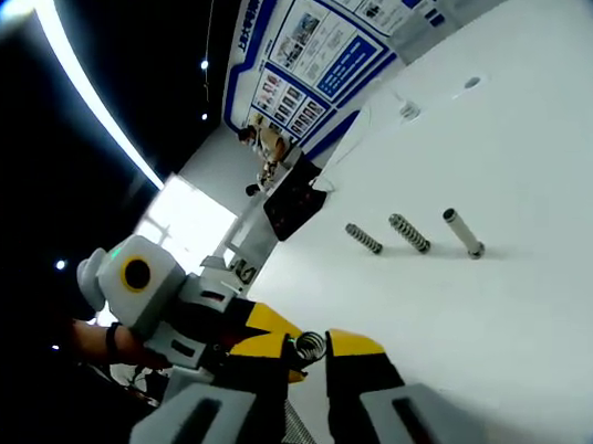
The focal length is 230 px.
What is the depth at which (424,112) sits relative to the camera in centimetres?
40.9

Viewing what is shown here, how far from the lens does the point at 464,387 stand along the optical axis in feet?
0.321

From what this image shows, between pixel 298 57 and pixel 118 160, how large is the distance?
3062 millimetres

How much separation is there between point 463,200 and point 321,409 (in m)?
0.278

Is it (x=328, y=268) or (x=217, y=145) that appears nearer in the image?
(x=328, y=268)

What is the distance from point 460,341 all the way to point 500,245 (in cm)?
8.6

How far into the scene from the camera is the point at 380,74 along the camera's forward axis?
1947 mm

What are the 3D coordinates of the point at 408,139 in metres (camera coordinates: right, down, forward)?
(0.223, -0.166, 0.407)

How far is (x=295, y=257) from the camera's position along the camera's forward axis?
57.7 cm

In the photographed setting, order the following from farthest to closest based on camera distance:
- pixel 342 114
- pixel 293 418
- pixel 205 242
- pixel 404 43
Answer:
pixel 205 242 → pixel 342 114 → pixel 404 43 → pixel 293 418

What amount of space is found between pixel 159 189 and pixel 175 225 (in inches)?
33.24

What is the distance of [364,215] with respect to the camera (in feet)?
1.289

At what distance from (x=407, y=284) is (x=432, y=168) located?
181 mm

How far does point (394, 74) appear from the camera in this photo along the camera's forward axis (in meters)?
1.849

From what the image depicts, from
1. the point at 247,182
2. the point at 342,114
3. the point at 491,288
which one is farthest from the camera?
the point at 247,182

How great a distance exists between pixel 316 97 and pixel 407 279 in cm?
303.8

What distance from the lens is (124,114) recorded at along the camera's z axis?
7.657ft

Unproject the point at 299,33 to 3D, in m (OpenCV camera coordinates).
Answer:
(-0.001, -2.040, 1.910)

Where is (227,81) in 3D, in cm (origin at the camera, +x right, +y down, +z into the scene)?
(-118.5, -235.4, 326.5)

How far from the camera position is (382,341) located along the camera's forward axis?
197 mm

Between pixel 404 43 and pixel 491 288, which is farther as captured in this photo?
pixel 404 43

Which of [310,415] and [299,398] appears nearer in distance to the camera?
[310,415]

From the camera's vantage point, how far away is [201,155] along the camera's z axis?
4.486 m
